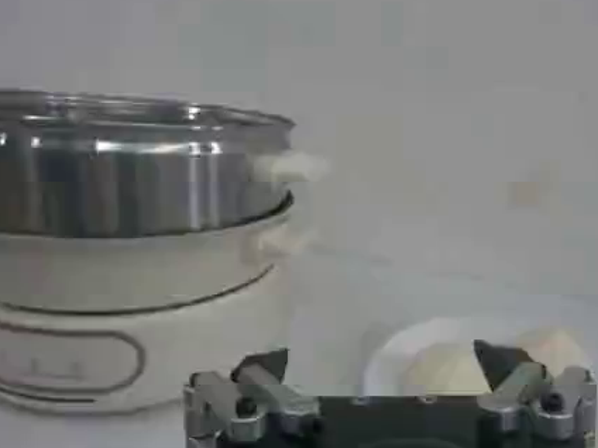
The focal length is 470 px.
Operator: Pixel (212, 197) is further than pixel (415, 409) by how much? Measure in centimetres. Digits only.
Robot: 22.4
Operator: Distance to pixel (380, 362) exceeds distance to pixel (83, 155) by how much? Measure in centimetres. Digits only.
Robot: 10.7
Operator: What's the distance to pixel (120, 334) from the camera position? Measure in centimetres. Digits only.
Robot: 35.3
Operator: What's the depth of pixel (47, 228) in this frame? Measure in centimetres. Digits only.
Robot: 32.1
Operator: Where along the depth axis is pixel (177, 261), counting from the camera? Measure in centimetres. Digits only.
Robot: 35.2
